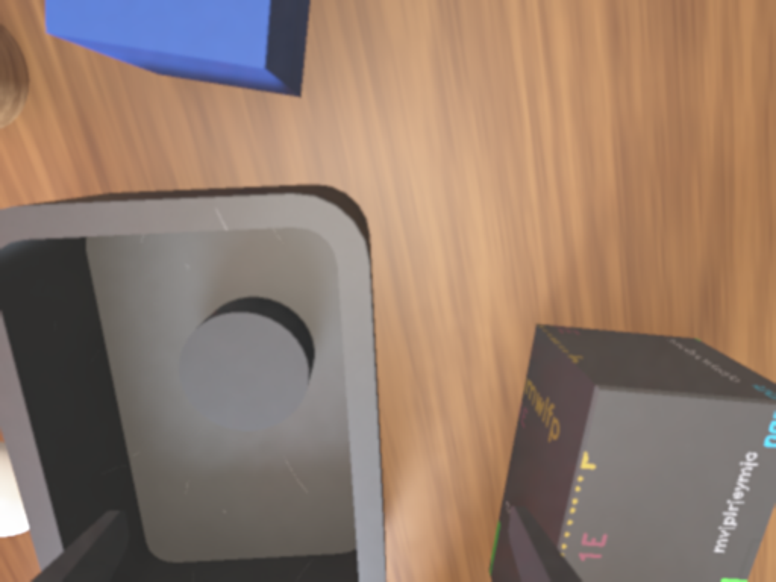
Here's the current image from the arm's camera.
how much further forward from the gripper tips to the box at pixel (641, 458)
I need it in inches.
0.7 inches
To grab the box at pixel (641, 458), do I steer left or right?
Right
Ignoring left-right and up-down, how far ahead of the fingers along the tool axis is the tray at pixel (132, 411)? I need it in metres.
0.061 metres
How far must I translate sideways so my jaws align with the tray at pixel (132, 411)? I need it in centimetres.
Left 6.8 centimetres
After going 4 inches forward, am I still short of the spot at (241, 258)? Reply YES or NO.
NO
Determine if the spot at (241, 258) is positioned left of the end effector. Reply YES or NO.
YES
